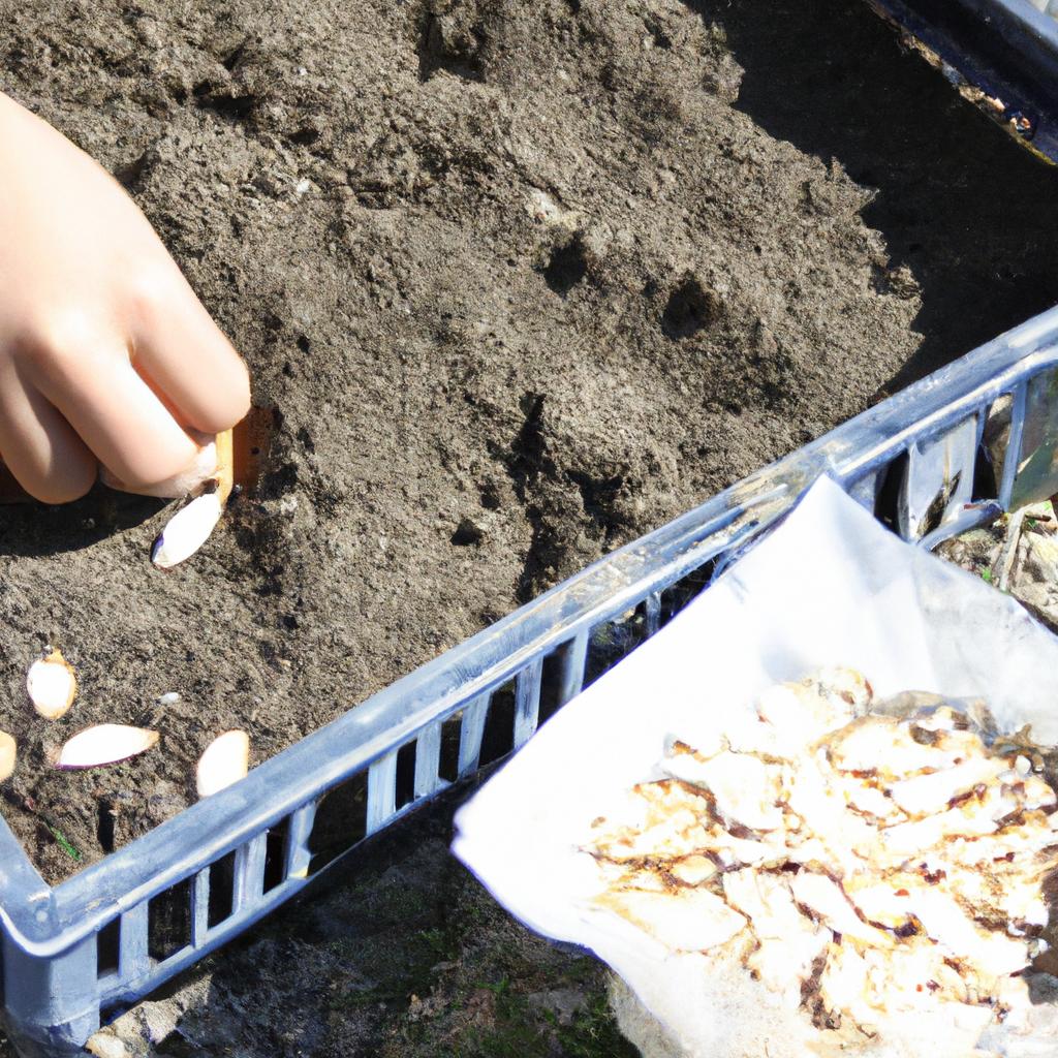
what is distance of the plastic crate slat near [1013, 444] to the camera
Answer in inches. No need to be exact. Leave out the unit.

17

The plastic crate slat near [1013, 444] and the white seed near [104, 746]: distance? Answer in inches. No need to be exact. Leave out the unit.

9

